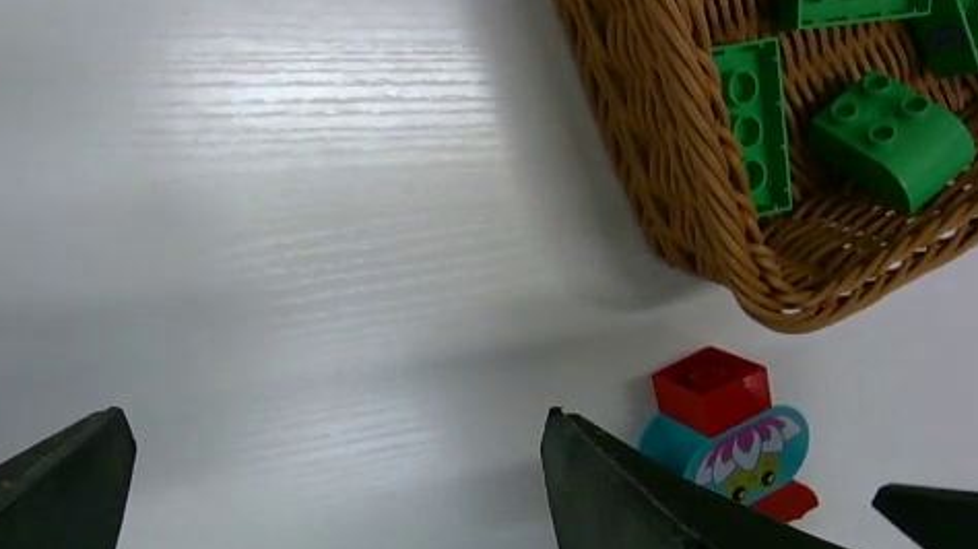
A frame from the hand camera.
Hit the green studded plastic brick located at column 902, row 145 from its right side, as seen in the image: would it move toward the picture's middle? Yes.
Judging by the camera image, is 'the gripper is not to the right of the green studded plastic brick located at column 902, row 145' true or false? True.
